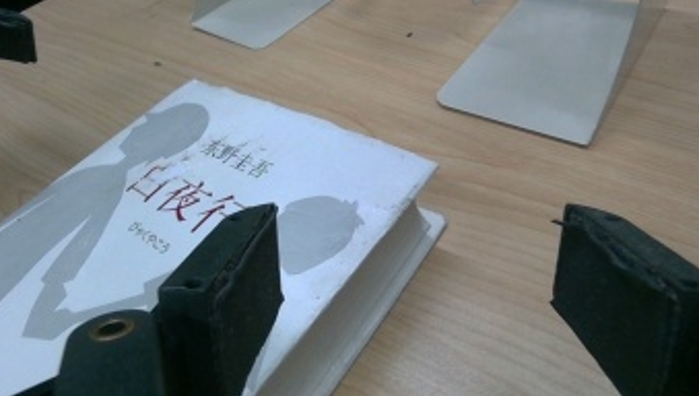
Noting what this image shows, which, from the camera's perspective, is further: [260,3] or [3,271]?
[260,3]

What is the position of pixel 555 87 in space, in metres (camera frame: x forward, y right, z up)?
(0.227, 0.108, 0.058)

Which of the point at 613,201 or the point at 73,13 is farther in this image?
the point at 73,13

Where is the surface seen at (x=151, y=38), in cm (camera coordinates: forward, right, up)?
(37.4, -15.9, 12.9)

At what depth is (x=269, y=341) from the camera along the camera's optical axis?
0.412 ft

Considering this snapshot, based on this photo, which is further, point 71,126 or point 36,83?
point 36,83

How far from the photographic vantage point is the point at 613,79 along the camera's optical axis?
0.658ft

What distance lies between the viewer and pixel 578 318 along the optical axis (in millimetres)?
87

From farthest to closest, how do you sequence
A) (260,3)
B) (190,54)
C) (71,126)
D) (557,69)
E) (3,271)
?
(260,3) > (190,54) > (71,126) > (557,69) > (3,271)

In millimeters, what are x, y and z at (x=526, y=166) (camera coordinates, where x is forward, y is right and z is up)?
(200, 81, 15)

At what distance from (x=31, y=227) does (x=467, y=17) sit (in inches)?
10.43

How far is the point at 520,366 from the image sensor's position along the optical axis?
14.8 centimetres

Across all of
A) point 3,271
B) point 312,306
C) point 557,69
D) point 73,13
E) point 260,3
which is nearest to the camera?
point 312,306

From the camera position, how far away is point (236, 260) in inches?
3.00

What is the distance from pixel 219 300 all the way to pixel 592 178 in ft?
0.573

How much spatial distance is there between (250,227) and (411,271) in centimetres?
10.8

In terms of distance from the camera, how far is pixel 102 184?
0.630ft

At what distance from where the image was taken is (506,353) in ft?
0.497

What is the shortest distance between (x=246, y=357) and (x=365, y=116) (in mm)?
188

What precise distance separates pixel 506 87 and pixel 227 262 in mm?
204

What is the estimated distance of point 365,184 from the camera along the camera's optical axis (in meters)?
0.156

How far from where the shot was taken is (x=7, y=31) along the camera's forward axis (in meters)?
0.243

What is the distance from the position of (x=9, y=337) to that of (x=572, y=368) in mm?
182
